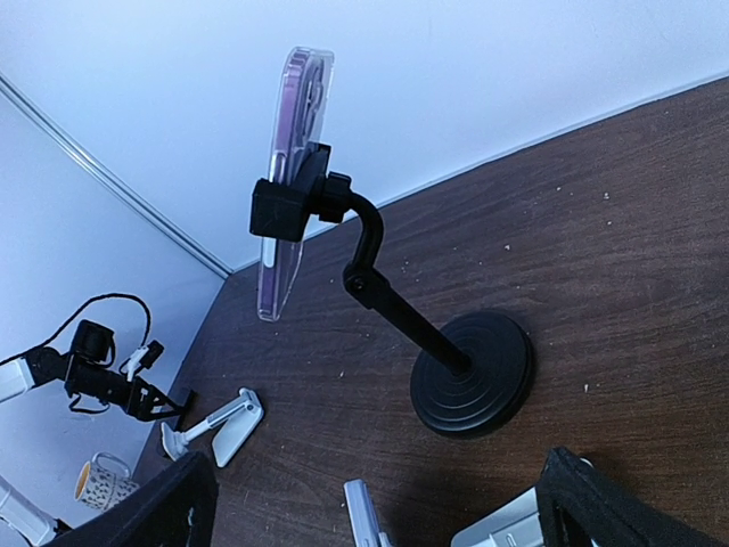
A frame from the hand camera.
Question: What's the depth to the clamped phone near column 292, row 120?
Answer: Looking through the camera, the clamped phone near column 292, row 120 is about 15.6 cm away.

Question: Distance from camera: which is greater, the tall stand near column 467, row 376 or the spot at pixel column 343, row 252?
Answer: Of the tall stand near column 467, row 376 and the spot at pixel column 343, row 252, the one with the larger depth is the spot at pixel column 343, row 252.

